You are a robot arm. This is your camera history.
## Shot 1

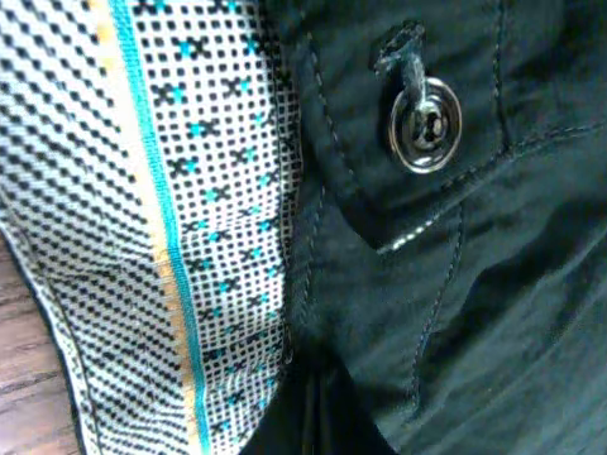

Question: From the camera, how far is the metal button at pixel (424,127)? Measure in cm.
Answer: It's 8.2 cm away.

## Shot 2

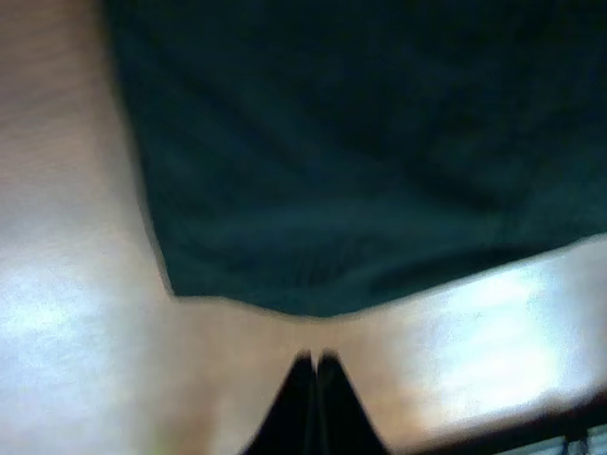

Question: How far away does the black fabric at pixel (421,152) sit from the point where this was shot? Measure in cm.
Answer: 21.3 cm, roughly.

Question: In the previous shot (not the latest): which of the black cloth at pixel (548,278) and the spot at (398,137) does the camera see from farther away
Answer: The black cloth at pixel (548,278) is the more distant one.

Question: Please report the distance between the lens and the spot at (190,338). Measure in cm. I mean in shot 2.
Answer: It's roughly 26.0 cm from the lens.

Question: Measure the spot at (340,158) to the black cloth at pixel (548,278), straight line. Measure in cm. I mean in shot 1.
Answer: Straight line: 9.2 cm.

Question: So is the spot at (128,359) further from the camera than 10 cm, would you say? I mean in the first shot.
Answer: Nope.

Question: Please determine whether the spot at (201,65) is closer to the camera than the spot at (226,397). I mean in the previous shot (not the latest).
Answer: Yep.

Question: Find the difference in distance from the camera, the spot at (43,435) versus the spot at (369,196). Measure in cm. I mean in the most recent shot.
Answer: 6.8 cm.

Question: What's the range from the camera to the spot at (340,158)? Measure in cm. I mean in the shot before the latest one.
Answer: Estimated at 7.7 cm.

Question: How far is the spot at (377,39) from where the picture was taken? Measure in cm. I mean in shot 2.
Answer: It's roughly 18.5 cm from the lens.

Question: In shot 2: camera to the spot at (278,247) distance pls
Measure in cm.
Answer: The spot at (278,247) sits about 23.3 cm away.

